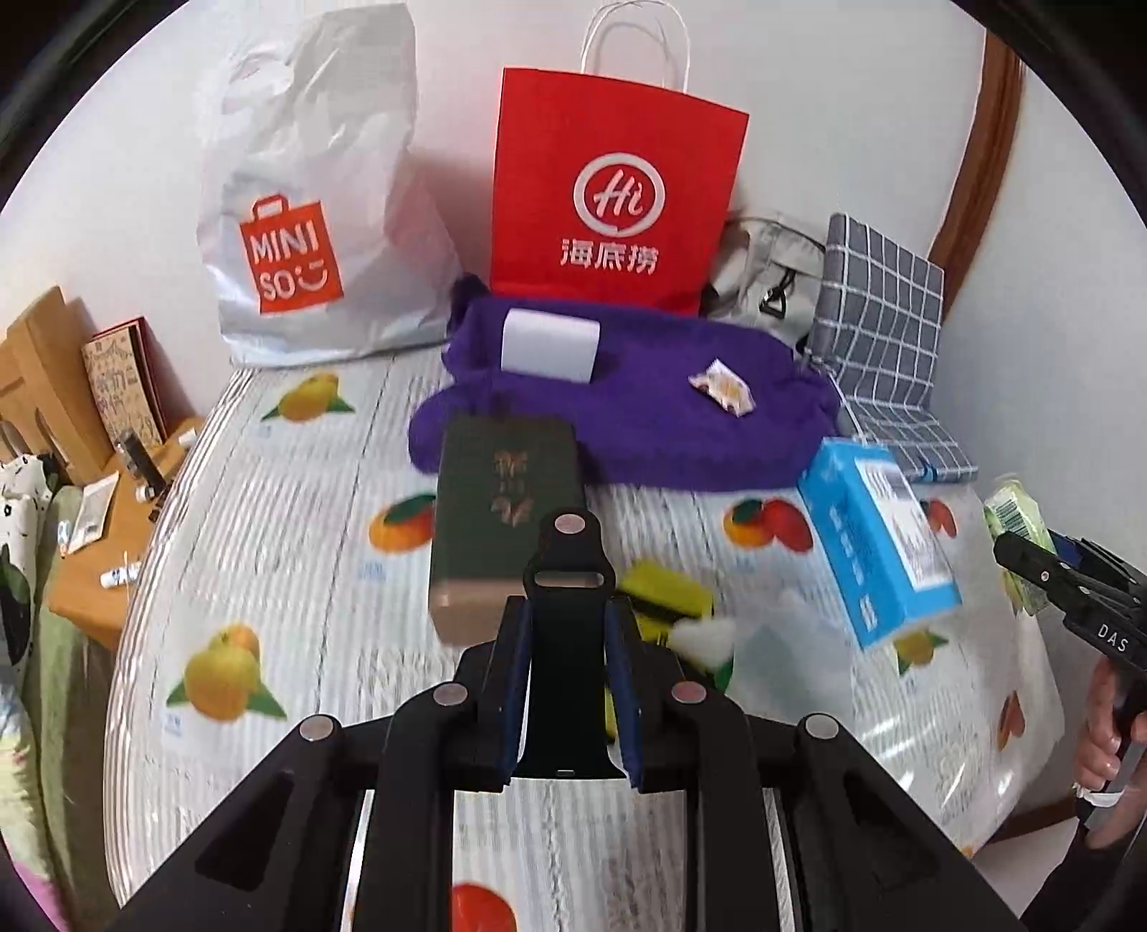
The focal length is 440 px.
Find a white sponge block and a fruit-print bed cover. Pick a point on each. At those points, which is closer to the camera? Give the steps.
White sponge block: at (549, 345), depth ≈ 35.8 cm
Fruit-print bed cover: at (287, 538), depth ≈ 25.3 cm
Compare the depths: 25.3 < 35.8
Answer: fruit-print bed cover
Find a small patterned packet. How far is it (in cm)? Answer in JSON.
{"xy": [725, 388], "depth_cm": 39.6}
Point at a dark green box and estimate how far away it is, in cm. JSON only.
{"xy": [502, 517], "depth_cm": 21.3}
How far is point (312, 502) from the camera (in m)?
0.274
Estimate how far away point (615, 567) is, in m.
0.278
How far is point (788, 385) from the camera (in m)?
0.403
